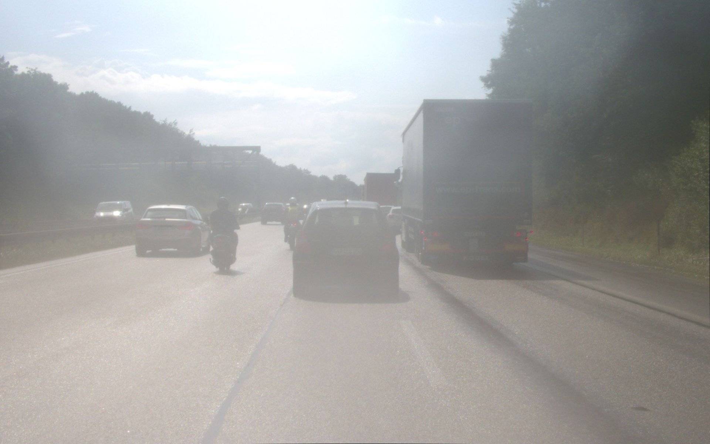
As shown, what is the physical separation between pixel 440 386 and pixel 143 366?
2843 millimetres

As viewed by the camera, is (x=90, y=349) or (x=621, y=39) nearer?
(x=90, y=349)

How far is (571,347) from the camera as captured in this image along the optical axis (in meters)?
13.5

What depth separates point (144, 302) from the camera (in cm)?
1932

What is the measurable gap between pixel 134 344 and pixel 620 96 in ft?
140

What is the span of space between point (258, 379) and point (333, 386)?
0.88 metres

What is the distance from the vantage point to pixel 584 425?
28.9 feet

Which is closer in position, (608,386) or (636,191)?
(608,386)

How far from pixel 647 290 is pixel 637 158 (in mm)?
45399

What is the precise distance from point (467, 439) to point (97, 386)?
3588 millimetres

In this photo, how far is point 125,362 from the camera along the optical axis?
11942 mm

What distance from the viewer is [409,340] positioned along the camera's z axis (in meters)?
13.8

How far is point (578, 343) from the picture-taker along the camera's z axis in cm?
1402

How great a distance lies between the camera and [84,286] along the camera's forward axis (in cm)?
2266

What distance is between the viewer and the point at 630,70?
163 feet

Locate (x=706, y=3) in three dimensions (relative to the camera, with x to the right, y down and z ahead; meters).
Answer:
(13.60, -8.17, 48.69)

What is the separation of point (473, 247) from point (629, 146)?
3569 centimetres

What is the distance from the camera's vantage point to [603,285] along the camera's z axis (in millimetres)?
23960

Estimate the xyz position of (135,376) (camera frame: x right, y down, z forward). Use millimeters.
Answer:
(-1879, 1362, 10958)

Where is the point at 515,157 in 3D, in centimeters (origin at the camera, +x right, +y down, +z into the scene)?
(376, -138, 2934)

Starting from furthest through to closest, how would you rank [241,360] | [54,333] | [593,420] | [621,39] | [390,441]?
[621,39] → [54,333] → [241,360] → [593,420] → [390,441]

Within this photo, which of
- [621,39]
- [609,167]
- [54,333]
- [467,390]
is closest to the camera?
[467,390]

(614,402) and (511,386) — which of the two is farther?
(511,386)
